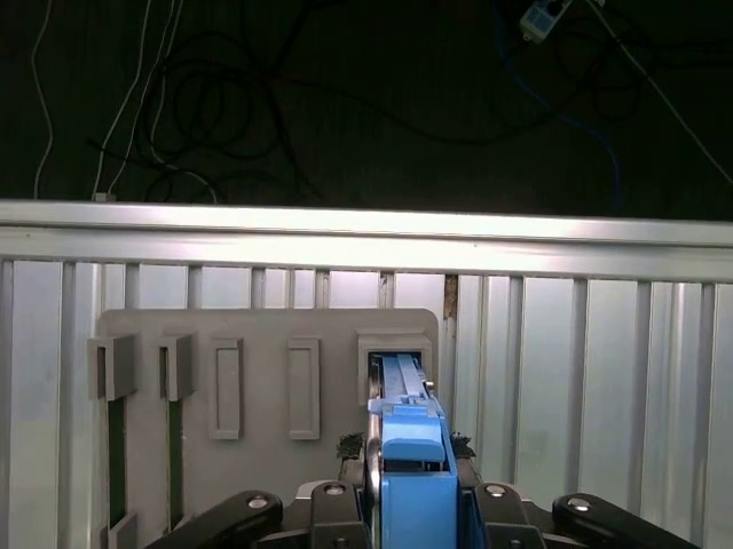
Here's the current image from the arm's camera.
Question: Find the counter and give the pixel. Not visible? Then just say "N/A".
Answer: (573, 344)

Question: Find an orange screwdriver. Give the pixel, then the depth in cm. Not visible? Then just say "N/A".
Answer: N/A

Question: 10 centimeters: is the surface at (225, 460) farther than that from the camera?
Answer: Yes

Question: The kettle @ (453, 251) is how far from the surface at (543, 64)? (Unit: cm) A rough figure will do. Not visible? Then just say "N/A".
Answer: N/A

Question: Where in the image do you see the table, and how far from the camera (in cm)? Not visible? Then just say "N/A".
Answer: (596, 366), 28 centimeters

